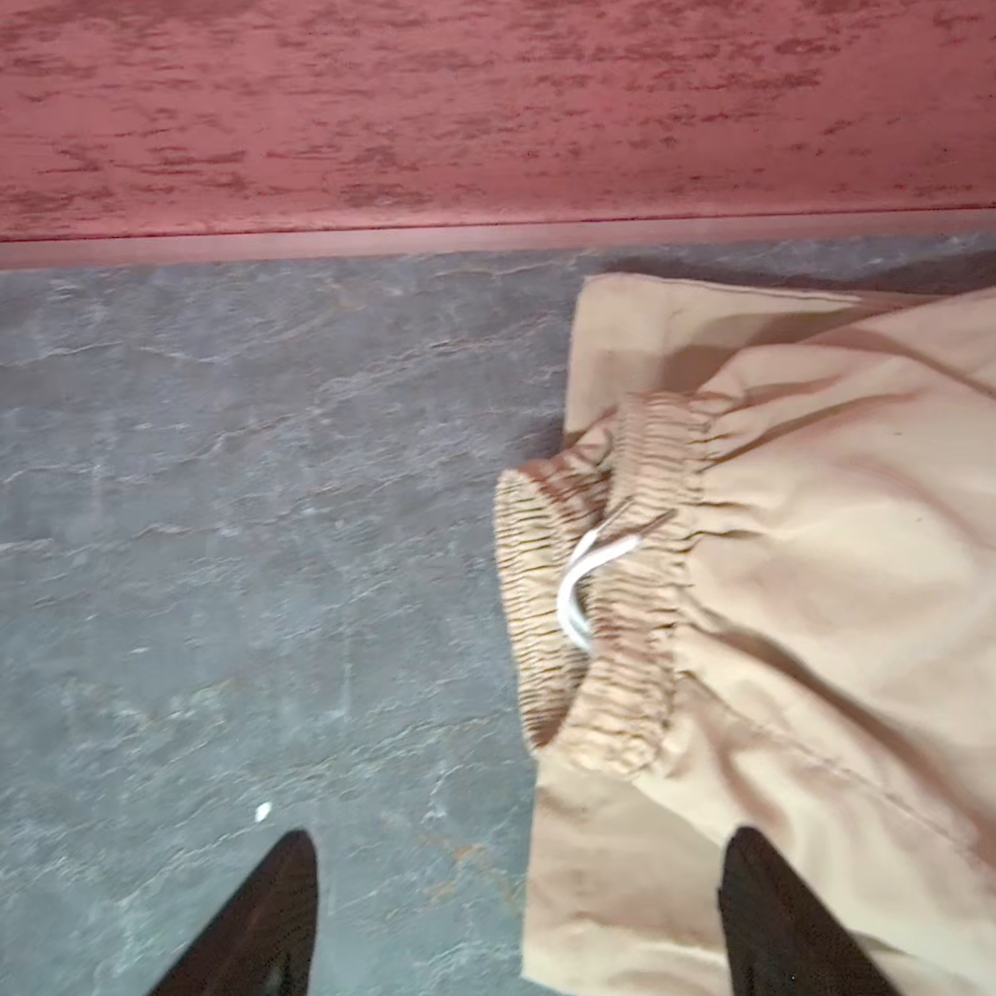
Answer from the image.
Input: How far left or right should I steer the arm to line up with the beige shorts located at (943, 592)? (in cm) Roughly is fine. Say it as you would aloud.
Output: Right: eighteen centimetres
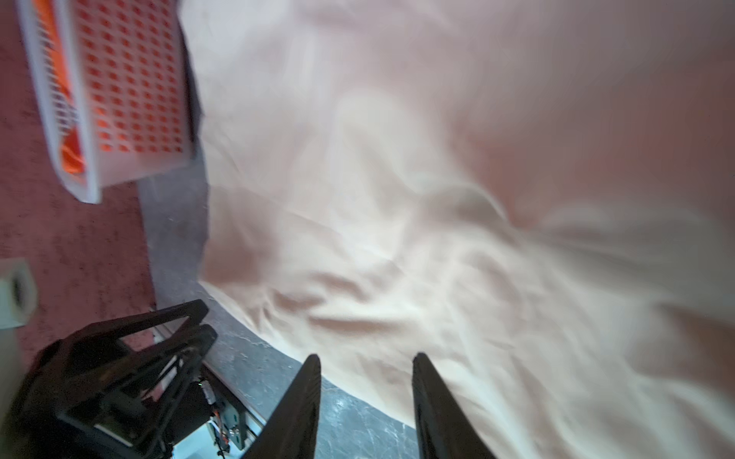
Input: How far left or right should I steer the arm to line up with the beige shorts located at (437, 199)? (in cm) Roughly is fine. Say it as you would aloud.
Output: Right: five centimetres
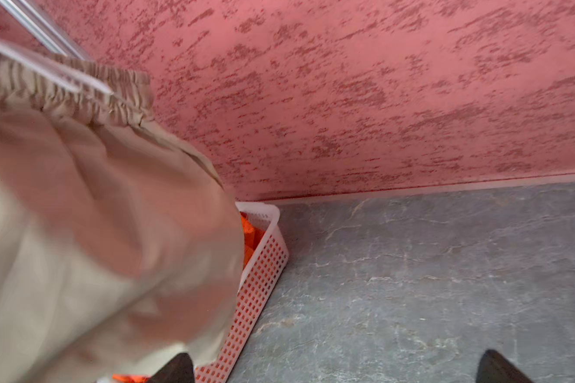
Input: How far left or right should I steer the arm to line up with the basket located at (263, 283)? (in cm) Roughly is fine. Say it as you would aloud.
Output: Left: twelve centimetres
